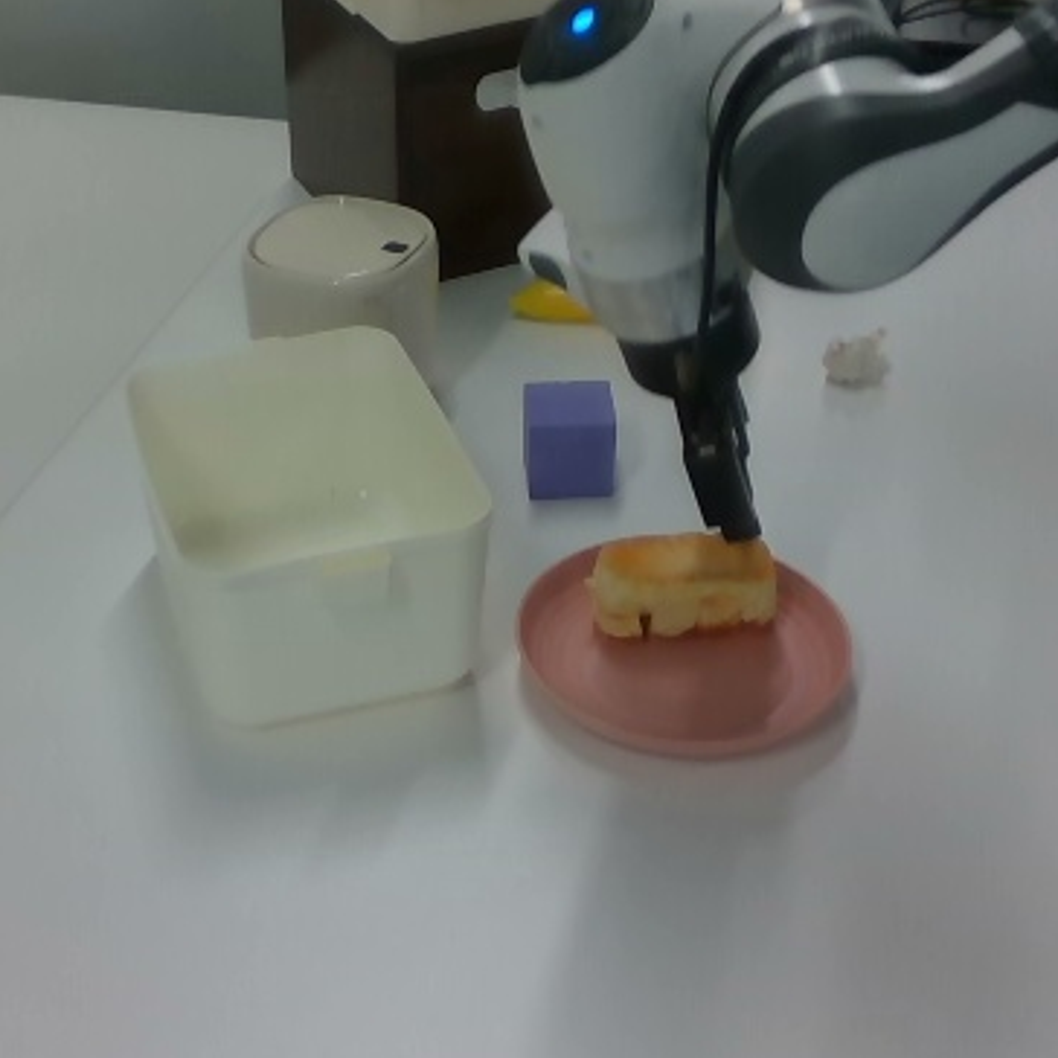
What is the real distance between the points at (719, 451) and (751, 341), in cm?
6.3
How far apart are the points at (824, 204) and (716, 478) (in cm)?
23.9
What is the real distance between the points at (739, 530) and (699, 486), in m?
0.065
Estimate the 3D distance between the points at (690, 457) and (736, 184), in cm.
20.0
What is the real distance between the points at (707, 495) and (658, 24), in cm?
27.9
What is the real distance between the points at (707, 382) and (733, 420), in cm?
4.6
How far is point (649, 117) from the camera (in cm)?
83.3
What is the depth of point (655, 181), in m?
0.856
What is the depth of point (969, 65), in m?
0.763
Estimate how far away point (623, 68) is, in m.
0.815
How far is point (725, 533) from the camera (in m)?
1.045
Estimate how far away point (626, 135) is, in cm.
83.5
